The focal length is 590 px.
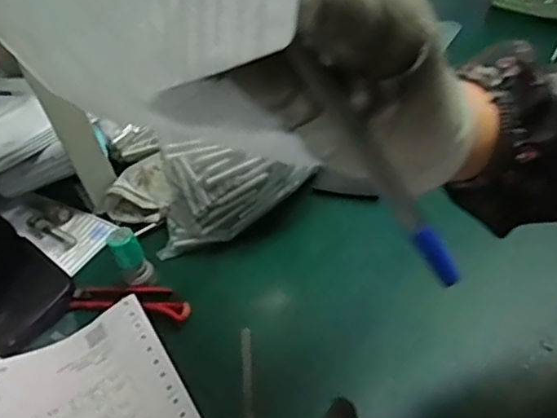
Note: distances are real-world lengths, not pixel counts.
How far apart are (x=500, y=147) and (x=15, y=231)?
499 millimetres

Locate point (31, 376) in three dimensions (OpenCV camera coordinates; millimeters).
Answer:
(-178, 120, 472)

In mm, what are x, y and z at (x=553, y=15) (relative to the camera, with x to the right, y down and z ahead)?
(364, -257, 725)

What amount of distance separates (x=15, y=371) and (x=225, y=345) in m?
0.16

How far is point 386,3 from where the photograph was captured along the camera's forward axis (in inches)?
6.25

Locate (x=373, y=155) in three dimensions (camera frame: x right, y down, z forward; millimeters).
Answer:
(29, -17, 179)

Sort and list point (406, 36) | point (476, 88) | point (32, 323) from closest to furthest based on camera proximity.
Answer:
1. point (406, 36)
2. point (476, 88)
3. point (32, 323)

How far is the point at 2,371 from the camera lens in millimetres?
470

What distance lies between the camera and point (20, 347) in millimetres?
497

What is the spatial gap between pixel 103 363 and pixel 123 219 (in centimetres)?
15.8

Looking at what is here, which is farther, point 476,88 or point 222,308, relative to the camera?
point 222,308

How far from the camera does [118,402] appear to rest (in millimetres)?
449

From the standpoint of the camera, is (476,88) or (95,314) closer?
(476,88)

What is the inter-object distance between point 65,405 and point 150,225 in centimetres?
17.2

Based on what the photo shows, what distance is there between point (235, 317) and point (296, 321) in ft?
0.18

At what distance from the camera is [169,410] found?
43.3cm

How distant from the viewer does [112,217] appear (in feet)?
1.95

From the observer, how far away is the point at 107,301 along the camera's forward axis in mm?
517

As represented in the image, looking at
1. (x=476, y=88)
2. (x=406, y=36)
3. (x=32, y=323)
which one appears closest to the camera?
(x=406, y=36)

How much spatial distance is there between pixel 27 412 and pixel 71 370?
0.126ft

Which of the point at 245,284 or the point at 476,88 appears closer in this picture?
the point at 476,88

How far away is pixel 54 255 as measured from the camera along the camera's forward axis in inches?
22.67

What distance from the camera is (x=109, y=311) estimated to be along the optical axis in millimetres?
503
